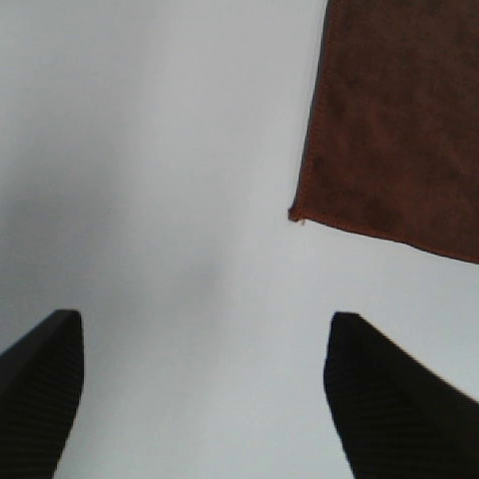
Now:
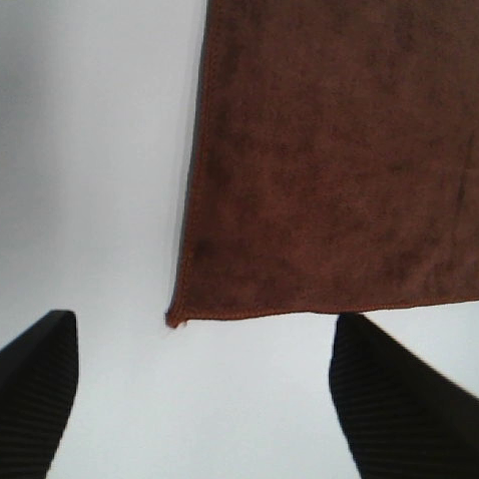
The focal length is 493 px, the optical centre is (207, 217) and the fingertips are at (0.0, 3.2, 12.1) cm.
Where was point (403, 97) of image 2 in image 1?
out of view
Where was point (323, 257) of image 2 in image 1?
[420, 196]
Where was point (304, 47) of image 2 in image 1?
[403, 21]
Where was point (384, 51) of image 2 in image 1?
[471, 35]
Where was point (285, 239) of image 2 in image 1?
[388, 171]
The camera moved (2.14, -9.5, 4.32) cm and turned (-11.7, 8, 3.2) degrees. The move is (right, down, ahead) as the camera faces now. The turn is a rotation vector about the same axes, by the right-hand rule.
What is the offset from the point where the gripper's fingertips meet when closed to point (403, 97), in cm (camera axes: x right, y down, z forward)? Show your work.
In image 1: out of view, so can't triangulate
Depth by eye ≈ 25.6 cm
Right of the camera = (x − centre x) × depth ÷ focal length = (403 − 207) × 25.6 ÷ 493 = 10.2 cm
Down from the camera = (y − centre y) × depth ÷ focal length = (97 − 217) × 25.6 ÷ 493 = -6.2 cm
From the fingertips = (right, down, depth) − fingertips = (10.2, -6.2, 25.6) − (0.0, 3.2, 12.1) = (10.2, -9.4, 13.5) cm
Is that point where the fingertips would close? no
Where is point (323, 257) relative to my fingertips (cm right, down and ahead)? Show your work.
In image 1: (420, 196)
Lens distortion: small
Corrected for the turn = (420, 196) rotated by (11.7, -8, -3.2) degrees = (343, 86)
Shift in y = 86 − 257 = -171 px
Pixels from centre = 86 − 217 = -131 px
Depth = (focal length × move down − pixels from centre × move ahead) ÷ shift = (493 × (-9.5) − (-131) × 4.32) ÷ (-171) = (-4683.5 − (-565.92)) ÷ (-171) = -4117.58 ÷ (-171) = 24.1 cm
Right of the camera = (x − centre x) × depth ÷ focal length = (323 − 207) × 24.1 ÷ 493 = 5.7 cm
Down from the camera = (y − centre y) × depth ÷ focal length = (257 − 217) × 24.1 ÷ 493 = 2.0 cm
From the fingertips = (right, down, depth) − fingertips = (5.7, 2.0, 24.1) − (0.0, 3.2, 12.1) = (5.7, -1.2, 12.0) cm
Is that point where the fingertips would close? no
